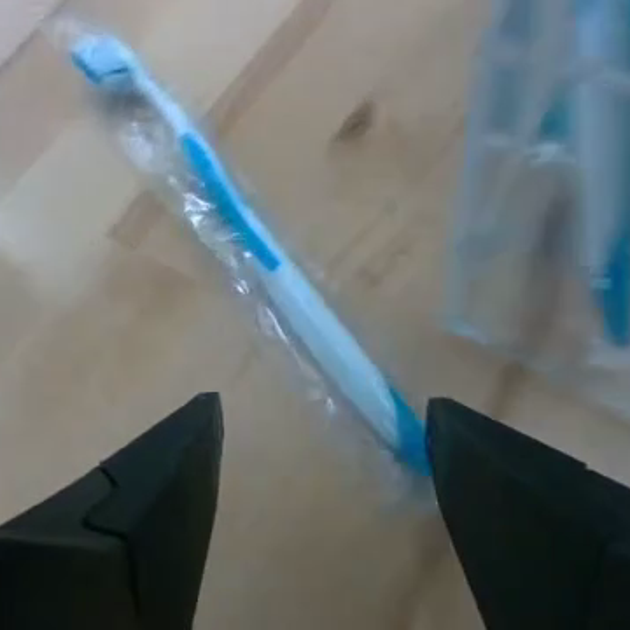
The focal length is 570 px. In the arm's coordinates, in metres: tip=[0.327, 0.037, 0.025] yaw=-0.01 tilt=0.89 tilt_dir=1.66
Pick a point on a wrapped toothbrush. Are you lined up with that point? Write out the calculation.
Wrapped toothbrush: at (240, 263)
Where the gripper would land if lowered vertically: (329, 455)
Gap right in the image: about -0.022 m
Gap up in the image: about 0.055 m
Image right, in the arm's axes = (cos(yaw), sin(yaw)) = (cos(-0.01), sin(-0.01)) = (1.000, -0.010)
Image up, in the arm's axes = (-sin(yaw), cos(yaw)) = (0.010, 1.000)
Move = gap right * image right + gap up * image up = -0.022 * (1.000, -0.010) + 0.055 * (0.010, 1.000) = (-0.021, 0.055) m
Goal = tip + move = (0.327, 0.037) + (-0.021, 0.055) = (0.306, 0.092) m
Length of the move = sqrt((-0.021)^2 + 0.055^2) = 0.059 m
Lined up (within 0.02 m)? 0.059 >= 0.02, so no
